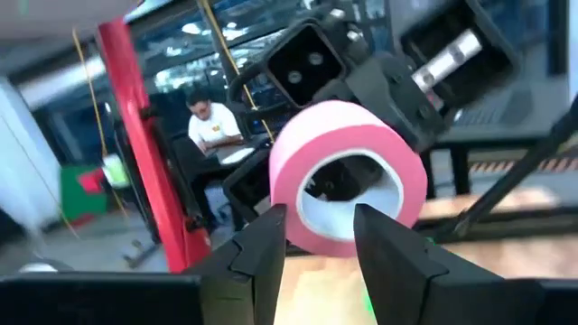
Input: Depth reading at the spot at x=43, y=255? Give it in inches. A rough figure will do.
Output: 132 in
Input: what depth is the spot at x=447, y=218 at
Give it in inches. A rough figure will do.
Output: 25 in
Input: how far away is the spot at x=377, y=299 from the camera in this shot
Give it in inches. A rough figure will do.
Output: 3 in
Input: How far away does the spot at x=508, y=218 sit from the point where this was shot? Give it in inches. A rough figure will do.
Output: 23 in
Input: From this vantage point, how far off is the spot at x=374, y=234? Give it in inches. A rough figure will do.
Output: 3 in
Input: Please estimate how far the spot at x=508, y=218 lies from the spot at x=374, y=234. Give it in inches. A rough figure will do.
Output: 26 in
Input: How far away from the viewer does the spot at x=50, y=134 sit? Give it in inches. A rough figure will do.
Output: 142 in
